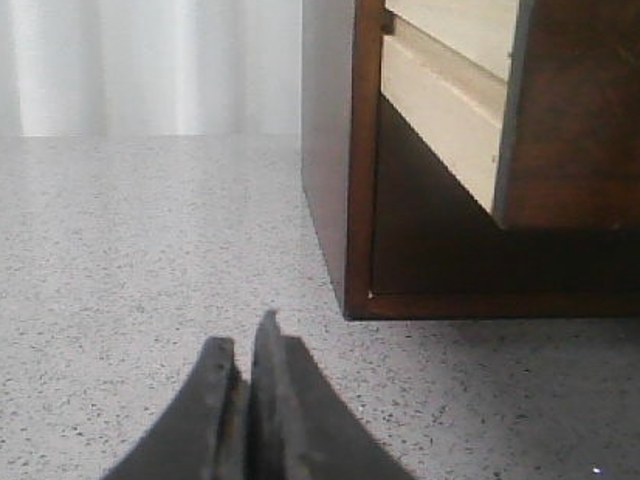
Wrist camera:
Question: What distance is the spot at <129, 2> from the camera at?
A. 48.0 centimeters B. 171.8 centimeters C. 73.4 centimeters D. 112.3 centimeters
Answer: C

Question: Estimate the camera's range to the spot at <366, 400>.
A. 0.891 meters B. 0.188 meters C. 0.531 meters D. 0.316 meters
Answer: D

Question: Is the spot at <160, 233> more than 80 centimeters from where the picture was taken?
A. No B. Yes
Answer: A

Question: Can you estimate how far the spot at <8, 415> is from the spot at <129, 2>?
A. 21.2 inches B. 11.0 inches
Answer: A

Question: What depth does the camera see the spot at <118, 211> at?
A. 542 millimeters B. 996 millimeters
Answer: A

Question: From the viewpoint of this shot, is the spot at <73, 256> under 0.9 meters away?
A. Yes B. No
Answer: A

